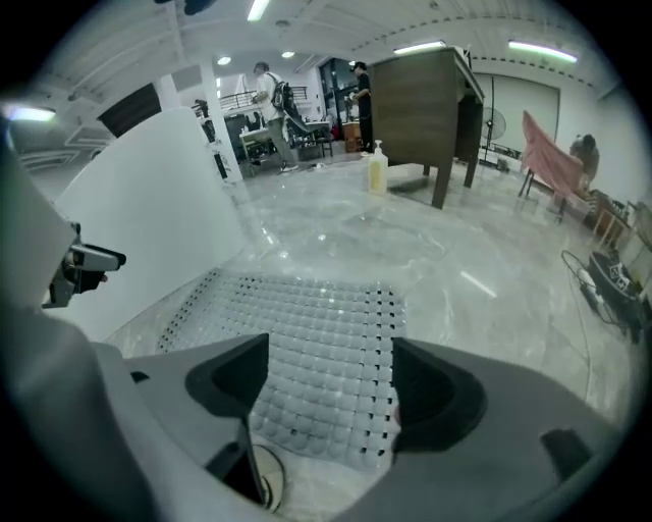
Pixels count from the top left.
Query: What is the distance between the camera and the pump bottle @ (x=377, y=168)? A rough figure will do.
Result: around 0.74 meters
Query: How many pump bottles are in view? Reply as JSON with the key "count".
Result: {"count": 1}
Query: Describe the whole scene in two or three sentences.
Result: A wide fisheye view shows a bright indoor room with a shiny, pale marble-like floor and strip lights on the ceiling, with a gripper's two dark-tipped jaws in the foreground. A whitish textured mat with a grid pattern lies between and beyond the jaws, and a pump bottle stands farther off by a dark wooden piece of furniture. People, tables and a chair draped with pink cloth are visible in the background.
